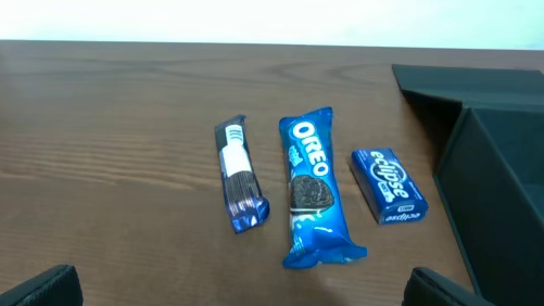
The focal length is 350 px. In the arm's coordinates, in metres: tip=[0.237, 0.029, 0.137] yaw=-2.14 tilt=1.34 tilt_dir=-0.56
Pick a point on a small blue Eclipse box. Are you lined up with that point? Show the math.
Small blue Eclipse box: at (396, 202)
Going straight down, the gripper lands: below the image
Offset right in the image ≈ 0.125 m
Offset up in the image ≈ 0.148 m
Image right, in the arm's axes = (cos(yaw), sin(yaw)) = (cos(-2.14), sin(-2.14)) = (-0.539, -0.842)
Image up, in the arm's axes = (-sin(yaw), cos(yaw)) = (0.842, -0.539)
Move = offset right × image right + offset up × image up = 0.125 × (-0.539, -0.842) + 0.148 × (0.842, -0.539) = (0.057, -0.185) m
Target = tip + move = (0.237, 0.029) + (0.057, -0.185) = (0.294, -0.156) m
Distance to move = √(0.057² + (-0.185)²) = 0.194 m
Lined up (within 0.02 m)? 0.194 ≥ 0.02, so no
